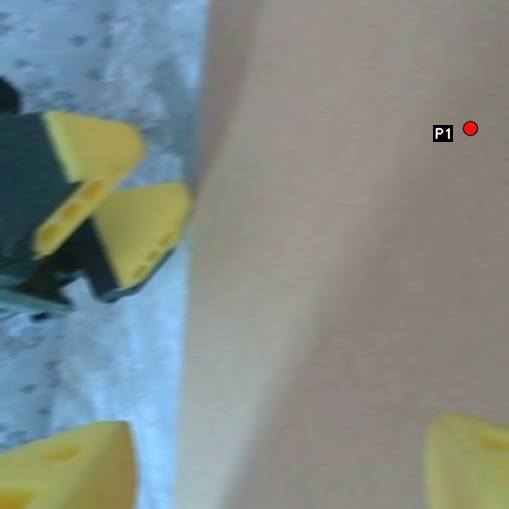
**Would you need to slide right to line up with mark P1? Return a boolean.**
true

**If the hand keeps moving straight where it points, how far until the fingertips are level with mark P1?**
approx. 9.8 cm

